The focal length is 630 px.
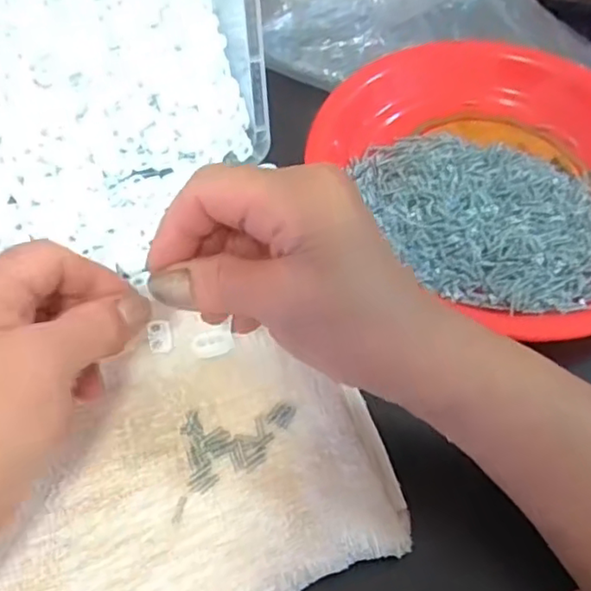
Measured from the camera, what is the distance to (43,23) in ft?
1.233

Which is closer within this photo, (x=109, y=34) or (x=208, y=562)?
(x=208, y=562)

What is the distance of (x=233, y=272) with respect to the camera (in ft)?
0.795

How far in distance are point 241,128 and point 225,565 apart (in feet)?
0.836

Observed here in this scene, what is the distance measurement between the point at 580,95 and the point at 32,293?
36.9 cm

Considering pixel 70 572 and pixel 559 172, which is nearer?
pixel 70 572

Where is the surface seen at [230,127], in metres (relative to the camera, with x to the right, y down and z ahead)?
(-0.041, -0.106, 0.393)

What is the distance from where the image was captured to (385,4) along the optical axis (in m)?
0.414

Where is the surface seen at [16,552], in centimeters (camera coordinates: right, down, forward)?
(-12.1, 11.1, 27.2)

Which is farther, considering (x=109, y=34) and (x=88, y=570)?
(x=109, y=34)

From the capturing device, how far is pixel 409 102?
42.3 cm

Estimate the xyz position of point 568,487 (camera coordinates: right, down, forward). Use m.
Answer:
(0.105, 0.074, 0.241)

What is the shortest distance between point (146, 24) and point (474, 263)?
0.254 metres

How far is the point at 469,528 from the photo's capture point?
1.134 feet

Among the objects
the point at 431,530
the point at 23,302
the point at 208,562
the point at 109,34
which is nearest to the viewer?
the point at 23,302

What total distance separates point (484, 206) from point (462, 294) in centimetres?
6.2

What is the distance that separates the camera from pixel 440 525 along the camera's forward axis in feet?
1.152

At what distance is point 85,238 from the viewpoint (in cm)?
36.8

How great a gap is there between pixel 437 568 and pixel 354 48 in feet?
1.108

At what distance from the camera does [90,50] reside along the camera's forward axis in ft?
1.255

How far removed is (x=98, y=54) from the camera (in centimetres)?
38.4

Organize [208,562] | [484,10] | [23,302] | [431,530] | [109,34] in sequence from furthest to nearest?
1. [484,10]
2. [109,34]
3. [431,530]
4. [208,562]
5. [23,302]

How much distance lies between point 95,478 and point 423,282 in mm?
196
